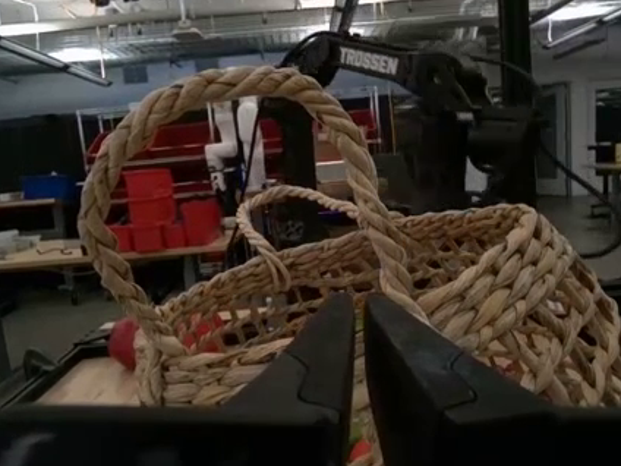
Find the depth of the spot at pixel column 153, row 260. Tell me briefly.
About 2.10 m from the camera.
The spot at pixel column 325, row 321 is how far from the camera? Tell me briefly.
I'd say 0.09 m.
Depth of the spot at pixel column 164, row 229 from the viewer? Tell me briefly.
It's roughly 2.12 m from the lens.
camera to the spot at pixel column 397, row 327 distance pls
Tell me briefly.
0.08 m.
I want to know how far the spot at pixel column 164, row 229 is from the spot at pixel column 153, row 260. Tell me briefly.
About 0.14 m.
